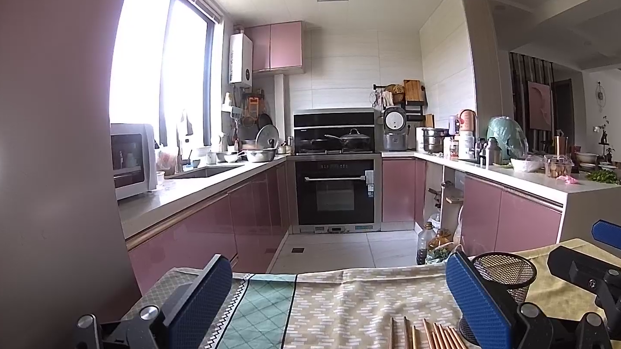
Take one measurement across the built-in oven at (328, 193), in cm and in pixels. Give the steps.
True size ≈ 82.2 cm
Edge pixels: (296, 194), (380, 192)
Apparent size = √((380 - 296)² + (194 - 192)²) = 84 px
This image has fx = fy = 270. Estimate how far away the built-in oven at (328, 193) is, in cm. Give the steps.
Depth = focal length · true size / apparent size = 270 · 82.2 / 84 = 264.2 cm
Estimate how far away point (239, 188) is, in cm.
131.3
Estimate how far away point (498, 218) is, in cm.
108.2
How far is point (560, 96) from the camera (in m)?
2.94
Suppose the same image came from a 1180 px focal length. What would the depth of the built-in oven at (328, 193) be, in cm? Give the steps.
Depth = focal length · true size / apparent size = 1180 · 82.2 / 84 = 1154.7 cm
